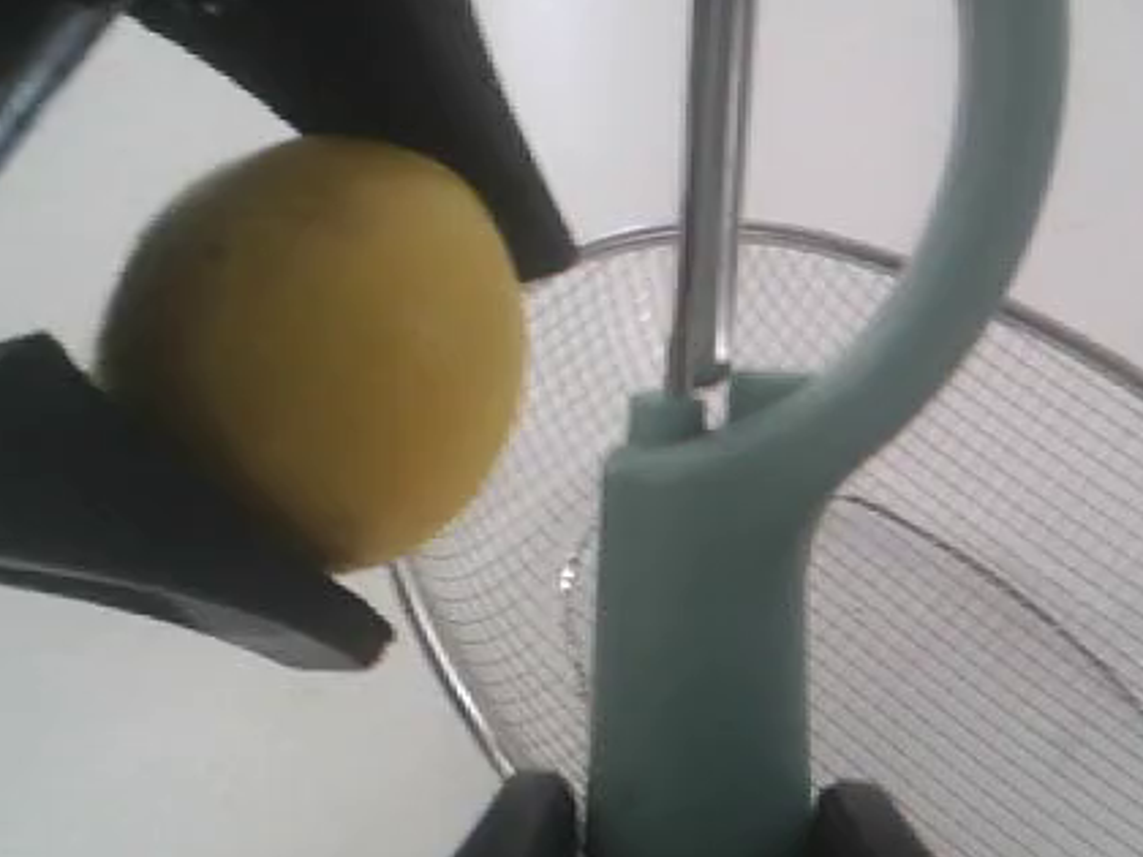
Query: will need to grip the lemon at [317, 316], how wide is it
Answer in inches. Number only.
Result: 2.0
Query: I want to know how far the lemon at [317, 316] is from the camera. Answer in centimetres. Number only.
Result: 16.5
